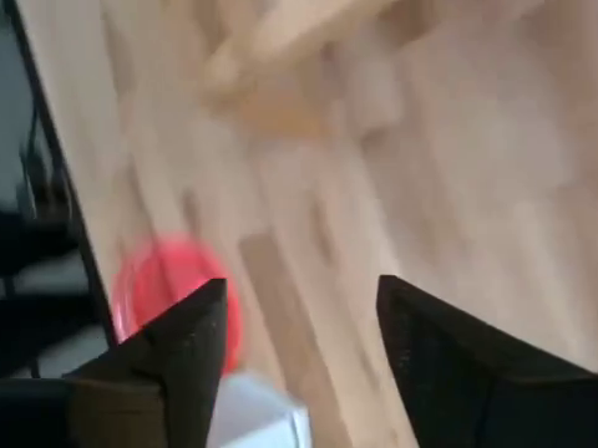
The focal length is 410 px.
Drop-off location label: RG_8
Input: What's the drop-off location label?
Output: The drop-off location label is RG_8.
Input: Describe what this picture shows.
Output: A blurry wrist-camera view of a wood-grain surface with two dark gripper fingers at the bottom, a round pinkish-red item and a white boxy object at the lower left, and a light wooden-looking piece at the top.
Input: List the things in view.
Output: Two dark gripper fingers, a round pinkish-red item, a white boxy object, a wood-grain surface, a pale wooden-looking piece at the top and a dark area on the left.
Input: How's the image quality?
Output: Blurry, low detail.
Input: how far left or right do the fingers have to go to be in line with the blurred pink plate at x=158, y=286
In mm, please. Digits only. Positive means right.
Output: -124
